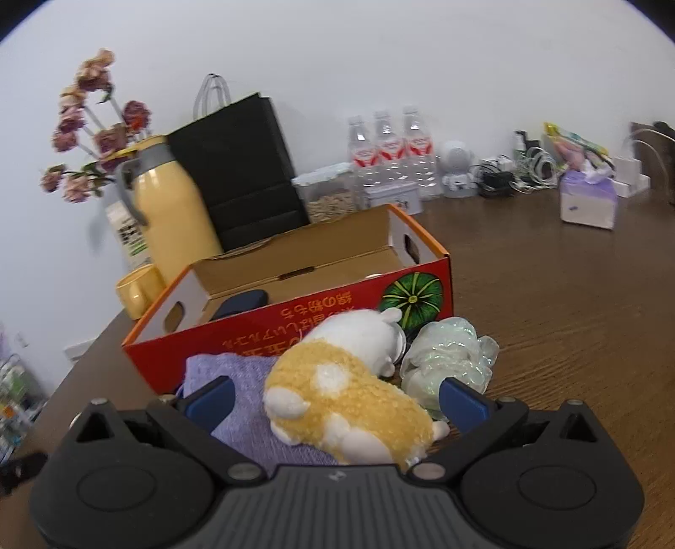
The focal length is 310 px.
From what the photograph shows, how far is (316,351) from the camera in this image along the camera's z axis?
174mm

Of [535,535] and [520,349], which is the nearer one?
[535,535]

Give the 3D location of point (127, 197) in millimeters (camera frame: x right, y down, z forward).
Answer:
(-359, -183, 423)

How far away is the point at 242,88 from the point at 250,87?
20mm

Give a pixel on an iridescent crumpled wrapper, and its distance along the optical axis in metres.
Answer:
(452,358), 0.178 metres

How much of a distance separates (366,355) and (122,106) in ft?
2.926

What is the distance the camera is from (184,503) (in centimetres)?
4.3

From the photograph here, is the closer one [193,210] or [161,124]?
[193,210]

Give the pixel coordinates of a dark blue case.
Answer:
[240, 304]

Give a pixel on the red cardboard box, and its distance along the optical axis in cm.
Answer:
[295,321], 25.7 cm

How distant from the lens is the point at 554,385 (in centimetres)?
18.3

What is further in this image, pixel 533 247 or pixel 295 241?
pixel 295 241

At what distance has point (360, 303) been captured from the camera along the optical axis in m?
0.251

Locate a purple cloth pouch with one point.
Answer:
[236, 380]

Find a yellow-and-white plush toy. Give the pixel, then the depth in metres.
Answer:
[350, 388], 0.157 metres

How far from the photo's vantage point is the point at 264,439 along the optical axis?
0.170 m

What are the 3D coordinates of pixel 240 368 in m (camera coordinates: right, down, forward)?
(-0.072, 0.046, 0.220)

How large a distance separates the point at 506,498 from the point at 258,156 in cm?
64.1

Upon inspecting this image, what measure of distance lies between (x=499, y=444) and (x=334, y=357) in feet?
0.373

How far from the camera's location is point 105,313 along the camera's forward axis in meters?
0.878

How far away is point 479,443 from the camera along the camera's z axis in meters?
0.065

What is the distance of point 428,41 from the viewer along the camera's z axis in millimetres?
511
